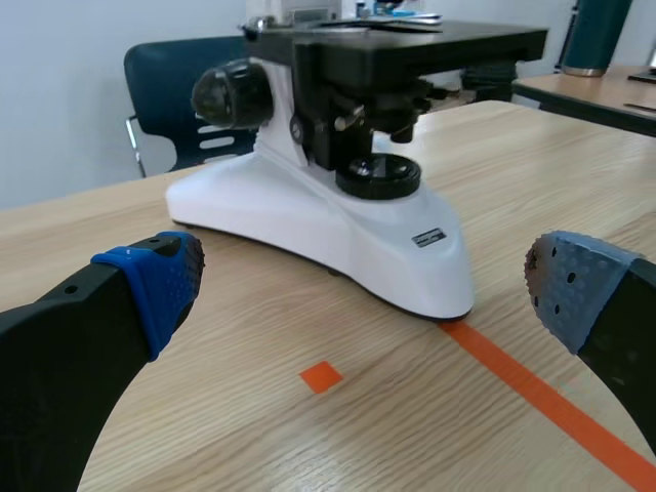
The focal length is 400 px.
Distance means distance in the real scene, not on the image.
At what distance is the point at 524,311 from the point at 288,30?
0.252 meters

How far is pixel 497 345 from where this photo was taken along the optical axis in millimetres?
268

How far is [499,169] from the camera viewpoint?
1.669ft

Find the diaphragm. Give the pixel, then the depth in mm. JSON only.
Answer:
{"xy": [384, 111], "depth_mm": 247}

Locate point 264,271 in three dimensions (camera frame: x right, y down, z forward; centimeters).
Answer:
(-5.6, 1.5, 34.3)

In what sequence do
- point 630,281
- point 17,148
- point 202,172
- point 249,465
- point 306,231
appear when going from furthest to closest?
point 17,148 > point 202,172 > point 306,231 > point 249,465 > point 630,281

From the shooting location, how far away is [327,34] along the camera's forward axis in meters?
0.227

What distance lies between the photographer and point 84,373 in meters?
0.073

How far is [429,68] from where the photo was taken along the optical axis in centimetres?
19.9

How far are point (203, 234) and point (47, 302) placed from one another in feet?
1.108

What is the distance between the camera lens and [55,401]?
6.6 centimetres

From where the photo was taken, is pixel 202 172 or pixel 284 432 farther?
pixel 202 172

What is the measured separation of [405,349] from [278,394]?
8.7 cm

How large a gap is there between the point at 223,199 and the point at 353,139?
125 mm

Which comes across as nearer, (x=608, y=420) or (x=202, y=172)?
(x=608, y=420)

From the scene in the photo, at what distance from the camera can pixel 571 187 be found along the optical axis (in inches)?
18.33

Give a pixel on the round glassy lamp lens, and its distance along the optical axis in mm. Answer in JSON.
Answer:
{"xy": [378, 175], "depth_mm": 287}

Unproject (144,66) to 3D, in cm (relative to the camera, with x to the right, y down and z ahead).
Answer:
(-48.7, -48.7, 103.7)

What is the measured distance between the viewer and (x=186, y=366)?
0.258 metres
